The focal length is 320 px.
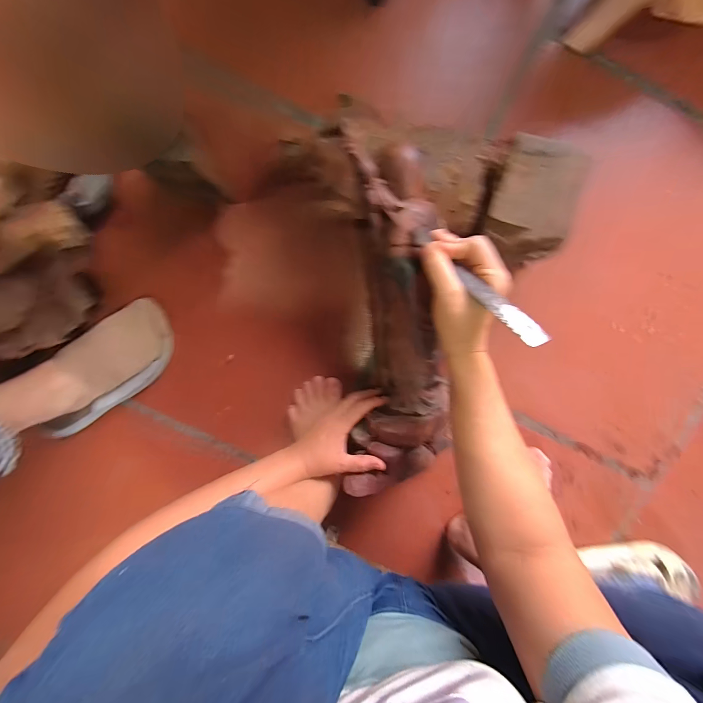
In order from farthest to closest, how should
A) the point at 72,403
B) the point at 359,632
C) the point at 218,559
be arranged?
the point at 72,403, the point at 359,632, the point at 218,559

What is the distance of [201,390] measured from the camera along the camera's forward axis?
20.30 inches

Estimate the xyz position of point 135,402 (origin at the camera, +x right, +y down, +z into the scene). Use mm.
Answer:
(-340, 79, 512)

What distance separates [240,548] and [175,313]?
1.274 feet

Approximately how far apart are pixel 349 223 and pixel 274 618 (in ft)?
1.448

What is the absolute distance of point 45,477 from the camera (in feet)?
1.800

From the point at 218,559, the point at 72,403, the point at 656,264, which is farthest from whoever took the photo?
the point at 656,264

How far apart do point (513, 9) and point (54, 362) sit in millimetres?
812

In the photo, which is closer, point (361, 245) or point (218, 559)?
point (218, 559)

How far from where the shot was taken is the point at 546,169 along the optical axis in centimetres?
37.5

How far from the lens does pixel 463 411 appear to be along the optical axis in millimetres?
316

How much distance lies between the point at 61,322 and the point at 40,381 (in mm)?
80

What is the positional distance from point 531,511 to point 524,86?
0.563 metres

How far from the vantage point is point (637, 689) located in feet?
0.585

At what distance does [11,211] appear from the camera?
0.290 m

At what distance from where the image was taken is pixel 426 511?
20.78 inches

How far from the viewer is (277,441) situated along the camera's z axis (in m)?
0.529

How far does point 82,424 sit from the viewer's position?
0.508 meters

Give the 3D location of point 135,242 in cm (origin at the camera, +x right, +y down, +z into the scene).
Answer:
(-33.4, -16.9, 49.8)

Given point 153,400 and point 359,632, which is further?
point 153,400

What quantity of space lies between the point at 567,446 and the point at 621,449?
0.304 feet

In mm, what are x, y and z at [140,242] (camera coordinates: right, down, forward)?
(-329, -171, 504)

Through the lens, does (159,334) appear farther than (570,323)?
No
